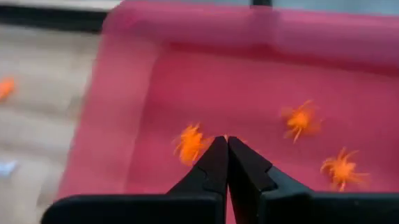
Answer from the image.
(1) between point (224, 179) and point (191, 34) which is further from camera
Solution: point (191, 34)
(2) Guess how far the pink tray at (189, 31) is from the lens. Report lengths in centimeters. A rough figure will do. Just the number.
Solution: 18
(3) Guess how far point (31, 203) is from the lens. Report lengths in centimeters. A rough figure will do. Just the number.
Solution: 23
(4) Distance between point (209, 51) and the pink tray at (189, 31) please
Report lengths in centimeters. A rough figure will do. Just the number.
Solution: 3
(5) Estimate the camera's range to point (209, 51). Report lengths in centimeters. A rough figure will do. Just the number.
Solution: 21
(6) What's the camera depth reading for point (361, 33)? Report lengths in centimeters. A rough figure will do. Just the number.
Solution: 14
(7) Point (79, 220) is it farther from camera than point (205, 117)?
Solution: nope
